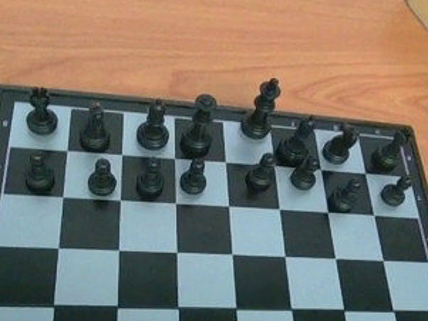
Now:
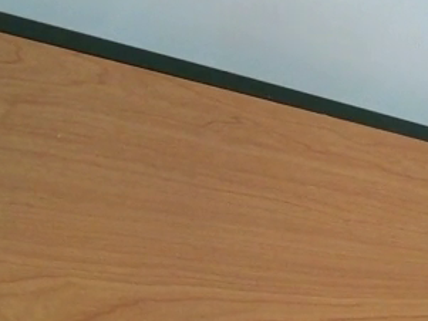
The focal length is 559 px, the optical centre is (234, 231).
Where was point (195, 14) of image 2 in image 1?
out of view
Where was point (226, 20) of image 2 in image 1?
out of view
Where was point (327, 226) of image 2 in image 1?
[236, 1]
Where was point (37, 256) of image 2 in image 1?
out of view
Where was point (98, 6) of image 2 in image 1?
out of view
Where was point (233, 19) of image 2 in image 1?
out of view
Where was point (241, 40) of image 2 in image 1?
out of view
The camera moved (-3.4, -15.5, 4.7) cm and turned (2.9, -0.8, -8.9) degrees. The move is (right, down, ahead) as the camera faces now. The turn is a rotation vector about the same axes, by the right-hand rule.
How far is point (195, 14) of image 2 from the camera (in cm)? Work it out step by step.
In image 1: out of view, so can't triangulate
Estimated depth ≈ 41.9 cm
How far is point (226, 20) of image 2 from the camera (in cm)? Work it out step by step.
In image 1: out of view, so can't triangulate
Estimated depth ≈ 42.3 cm
